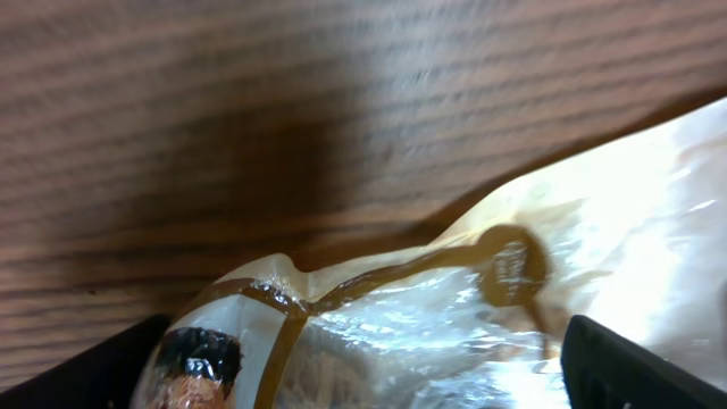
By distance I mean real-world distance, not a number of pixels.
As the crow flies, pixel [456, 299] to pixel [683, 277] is 81 millimetres.
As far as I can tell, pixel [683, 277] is 120 millimetres from the camera.
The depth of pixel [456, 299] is 104 millimetres.
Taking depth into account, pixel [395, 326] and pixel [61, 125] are 104 millimetres apart.
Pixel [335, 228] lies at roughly 110 millimetres from the camera.
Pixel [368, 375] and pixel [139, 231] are 78 millimetres apart.
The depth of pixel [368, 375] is 107 millimetres.
